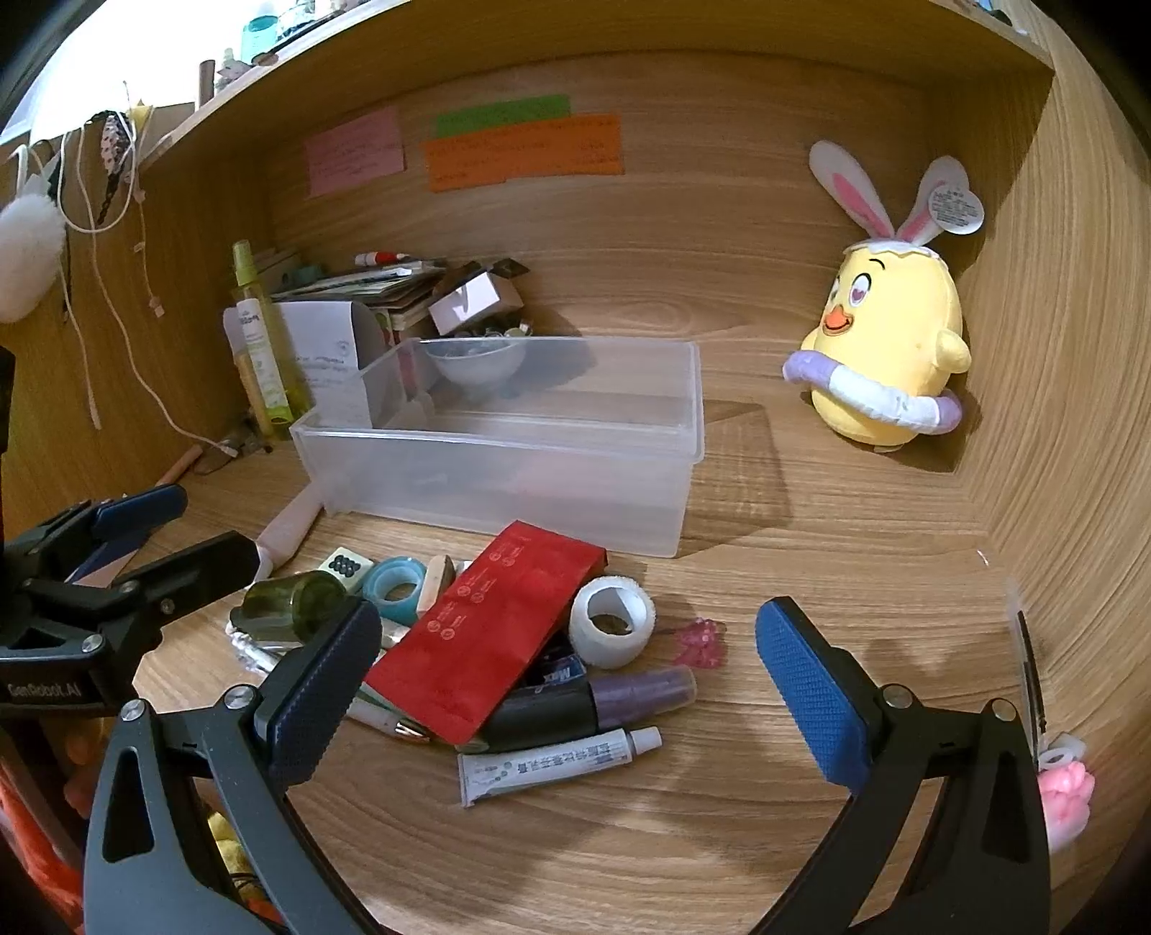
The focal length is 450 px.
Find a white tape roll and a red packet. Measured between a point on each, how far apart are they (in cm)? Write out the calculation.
White tape roll: pixel (621, 598), depth ≈ 20.4 cm
Red packet: pixel (465, 654), depth ≈ 17.5 cm
Offset across the image ≈ 7.1 cm
Depth offset = 20.4 - 17.5 = 2.9 cm
Distance = √(offset across the image² + depth offset²) = √(7.1² + 2.9²) = 7.7 cm
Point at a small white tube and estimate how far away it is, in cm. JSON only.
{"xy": [485, 774], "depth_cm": 14.7}
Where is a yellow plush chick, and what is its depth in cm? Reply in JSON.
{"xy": [893, 323], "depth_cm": 24.3}
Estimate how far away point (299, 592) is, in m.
0.175
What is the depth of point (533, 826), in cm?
13.6
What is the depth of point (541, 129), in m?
0.339
